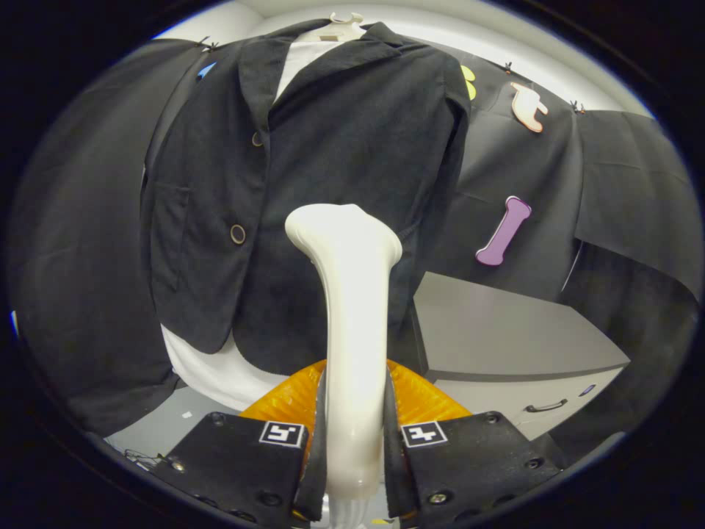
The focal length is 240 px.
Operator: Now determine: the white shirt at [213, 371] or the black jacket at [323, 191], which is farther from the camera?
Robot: white shirt
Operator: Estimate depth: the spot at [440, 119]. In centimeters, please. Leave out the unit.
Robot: 20.7
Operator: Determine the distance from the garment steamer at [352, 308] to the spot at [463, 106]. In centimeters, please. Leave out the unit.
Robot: 28.9
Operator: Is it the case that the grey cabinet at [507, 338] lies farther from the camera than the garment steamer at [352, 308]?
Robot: Yes
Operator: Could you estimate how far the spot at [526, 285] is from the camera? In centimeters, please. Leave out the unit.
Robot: 75.0
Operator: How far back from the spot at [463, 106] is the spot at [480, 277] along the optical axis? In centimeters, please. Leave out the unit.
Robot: 57.0
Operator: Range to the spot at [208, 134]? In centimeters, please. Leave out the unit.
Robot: 20.9
